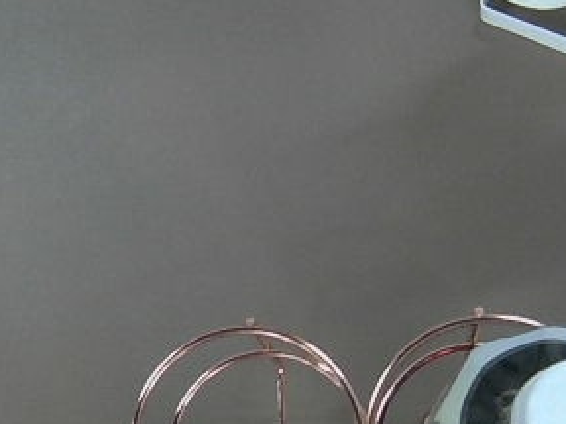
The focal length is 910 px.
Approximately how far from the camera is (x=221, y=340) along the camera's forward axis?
472mm

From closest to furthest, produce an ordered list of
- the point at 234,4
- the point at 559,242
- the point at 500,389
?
the point at 500,389, the point at 559,242, the point at 234,4

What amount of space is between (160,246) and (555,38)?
22.5 cm

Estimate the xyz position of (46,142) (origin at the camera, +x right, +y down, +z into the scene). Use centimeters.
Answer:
(-13.6, -4.0, 52.2)

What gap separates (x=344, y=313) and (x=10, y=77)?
24.4 centimetres

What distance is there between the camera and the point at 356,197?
47.5cm

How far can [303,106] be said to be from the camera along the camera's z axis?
494 millimetres

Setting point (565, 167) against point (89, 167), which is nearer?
point (565, 167)

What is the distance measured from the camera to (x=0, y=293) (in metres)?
0.51

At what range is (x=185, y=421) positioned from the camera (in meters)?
0.46

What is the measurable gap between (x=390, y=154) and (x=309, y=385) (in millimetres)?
125

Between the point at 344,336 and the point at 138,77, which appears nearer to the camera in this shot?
the point at 344,336

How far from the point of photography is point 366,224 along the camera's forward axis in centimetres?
47.0

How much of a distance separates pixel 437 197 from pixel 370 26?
0.10m

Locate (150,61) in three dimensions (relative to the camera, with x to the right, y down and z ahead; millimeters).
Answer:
(-75, -84, 520)

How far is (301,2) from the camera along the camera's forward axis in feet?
1.67

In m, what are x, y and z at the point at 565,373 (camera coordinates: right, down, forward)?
(0.075, 0.043, 0.246)

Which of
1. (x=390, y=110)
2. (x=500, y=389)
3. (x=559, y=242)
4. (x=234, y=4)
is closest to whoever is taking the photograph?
(x=500, y=389)

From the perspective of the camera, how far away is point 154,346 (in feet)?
1.57

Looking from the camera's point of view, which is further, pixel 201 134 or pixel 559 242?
pixel 201 134

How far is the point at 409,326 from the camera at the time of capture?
45.3 cm

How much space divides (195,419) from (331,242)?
115 mm

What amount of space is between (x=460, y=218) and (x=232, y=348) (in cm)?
13.2
